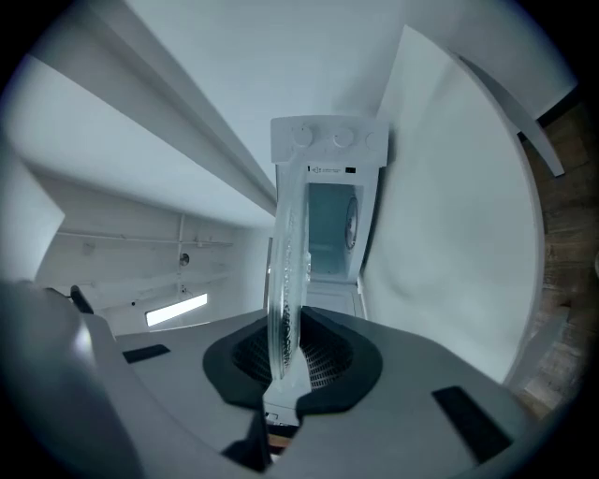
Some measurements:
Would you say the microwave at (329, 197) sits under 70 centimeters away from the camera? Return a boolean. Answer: True
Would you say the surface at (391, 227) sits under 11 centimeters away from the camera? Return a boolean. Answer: False
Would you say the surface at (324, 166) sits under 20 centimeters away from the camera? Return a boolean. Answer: False
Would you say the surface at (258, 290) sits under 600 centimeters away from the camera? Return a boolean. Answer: True
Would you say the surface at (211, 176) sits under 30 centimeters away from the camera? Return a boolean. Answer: False
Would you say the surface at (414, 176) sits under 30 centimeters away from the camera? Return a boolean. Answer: True
